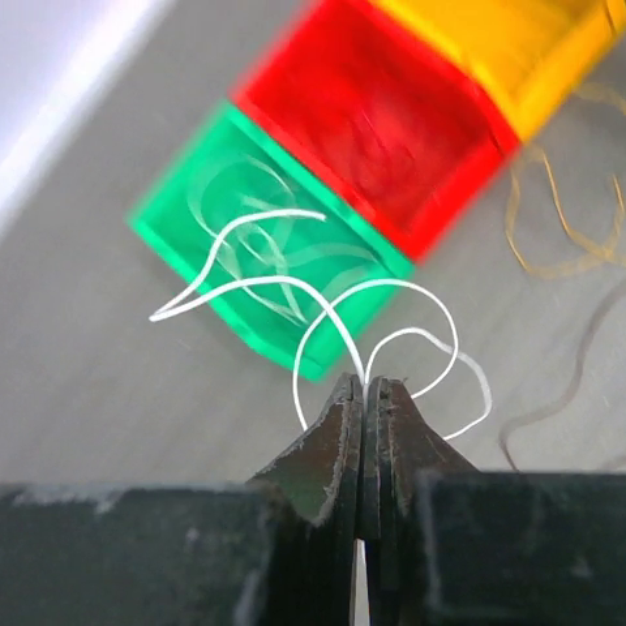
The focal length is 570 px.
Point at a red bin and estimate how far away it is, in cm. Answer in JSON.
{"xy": [365, 104], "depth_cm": 48.1}
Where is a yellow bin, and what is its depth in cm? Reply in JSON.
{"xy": [527, 46], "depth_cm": 45.7}
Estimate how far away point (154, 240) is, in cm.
42.2
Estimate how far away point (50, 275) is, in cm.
53.4
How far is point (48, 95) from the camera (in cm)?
53.3
